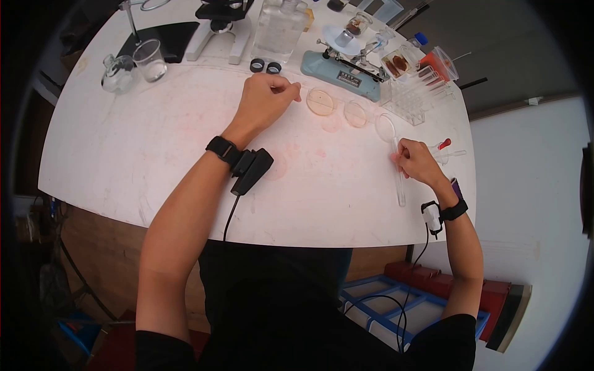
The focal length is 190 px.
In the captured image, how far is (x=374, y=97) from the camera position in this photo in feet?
1.262

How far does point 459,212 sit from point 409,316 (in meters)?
0.750

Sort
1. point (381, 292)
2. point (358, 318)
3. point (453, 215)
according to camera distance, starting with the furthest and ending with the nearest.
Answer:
point (381, 292)
point (358, 318)
point (453, 215)

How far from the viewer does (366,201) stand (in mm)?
368

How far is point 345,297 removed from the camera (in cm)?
101.0

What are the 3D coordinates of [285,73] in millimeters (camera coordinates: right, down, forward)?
(-38, -228, 321)

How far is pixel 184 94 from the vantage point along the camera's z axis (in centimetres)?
24.9

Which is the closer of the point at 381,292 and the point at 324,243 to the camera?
the point at 324,243

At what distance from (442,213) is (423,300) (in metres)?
0.884

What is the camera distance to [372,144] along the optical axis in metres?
0.382

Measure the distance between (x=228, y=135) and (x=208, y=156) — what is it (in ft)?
0.125

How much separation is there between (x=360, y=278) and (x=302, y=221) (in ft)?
4.117

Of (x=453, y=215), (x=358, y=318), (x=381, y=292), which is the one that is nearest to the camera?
(x=453, y=215)

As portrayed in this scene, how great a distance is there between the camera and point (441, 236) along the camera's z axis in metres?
0.332

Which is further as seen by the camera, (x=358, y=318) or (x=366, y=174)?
(x=358, y=318)

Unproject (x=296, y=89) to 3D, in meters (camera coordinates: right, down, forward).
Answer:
(-0.013, -0.145, 0.245)

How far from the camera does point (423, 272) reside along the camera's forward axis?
114.6 centimetres

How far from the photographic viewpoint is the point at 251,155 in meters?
0.237

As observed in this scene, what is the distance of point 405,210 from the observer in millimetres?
411

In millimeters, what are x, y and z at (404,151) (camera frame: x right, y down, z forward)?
(221, -86, 378)

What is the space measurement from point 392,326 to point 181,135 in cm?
101.8

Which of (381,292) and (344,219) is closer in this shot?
(344,219)

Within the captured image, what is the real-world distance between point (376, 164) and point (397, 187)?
3.18 inches
